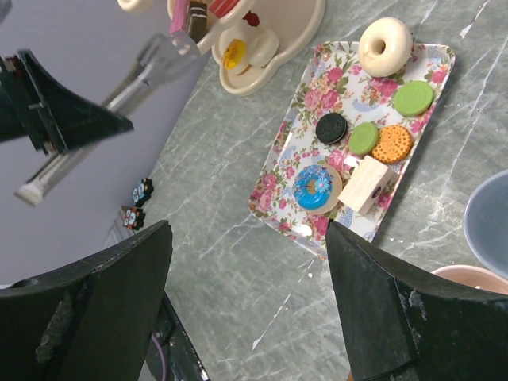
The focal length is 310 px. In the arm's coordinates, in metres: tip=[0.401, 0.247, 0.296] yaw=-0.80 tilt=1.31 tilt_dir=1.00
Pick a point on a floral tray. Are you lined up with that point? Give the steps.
Floral tray: pixel (336, 85)
Spot straight below the gripper: (418, 270)
Offset right in the image ≈ -0.069 m
Offset up in the image ≈ 0.273 m
Image right, in the arm's axes = (cos(yaw), sin(yaw)) = (cos(-0.80), sin(-0.80)) = (0.697, -0.717)
Image up, in the arm's axes = (-sin(yaw), cos(yaw)) = (0.717, 0.697)
Move = offset right × image right + offset up × image up = -0.069 × (0.697, -0.717) + 0.273 × (0.717, 0.697) = (0.148, 0.240) m
Goal = tip + move = (0.401, 0.247) + (0.148, 0.240) = (0.549, 0.487) m
Distance to move = √(0.148² + 0.240²) = 0.282 m
Lined up (within 0.02 m)? 0.282 ≥ 0.02, so no
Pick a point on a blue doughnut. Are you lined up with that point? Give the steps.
Blue doughnut: pixel (314, 172)
Spot straight below the gripper: (418, 270)
Offset right in the image ≈ -0.099 m
Offset up in the image ≈ 0.129 m
Image right, in the arm's axes = (cos(yaw), sin(yaw)) = (cos(-0.80), sin(-0.80)) = (0.697, -0.717)
Image up, in the arm's axes = (-sin(yaw), cos(yaw)) = (0.717, 0.697)
Move = offset right × image right + offset up × image up = -0.099 × (0.697, -0.717) + 0.129 × (0.717, 0.697) = (0.023, 0.161) m
Goal = tip + move = (0.401, 0.247) + (0.023, 0.161) = (0.424, 0.408) m
Distance to move = √(0.023² + 0.161²) = 0.163 m
Lined up (within 0.02 m)? 0.163 ≥ 0.02, so no
